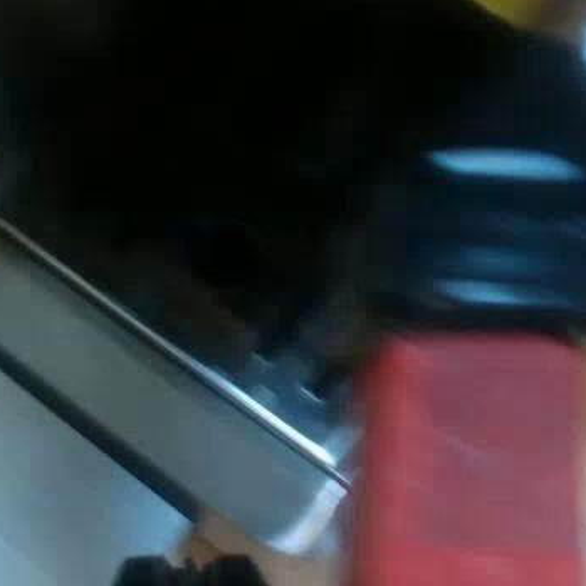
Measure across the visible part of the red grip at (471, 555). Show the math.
True size ≈ 2.0 cm
Endpoints: (348, 555), (583, 555)
Apparent size = 583 − 348 = 235 px
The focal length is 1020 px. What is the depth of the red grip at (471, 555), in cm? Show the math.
Depth = focal length × true size ÷ apparent size = 1020 × 2.0 ÷ 235 = 8.7 cm
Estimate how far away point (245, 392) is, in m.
0.244
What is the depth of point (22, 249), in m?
0.255
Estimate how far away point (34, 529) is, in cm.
24.0
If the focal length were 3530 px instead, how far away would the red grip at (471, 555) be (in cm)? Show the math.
Depth = focal length × true size ÷ apparent size = 3530 × 2.0 ÷ 235 = 30.0 cm
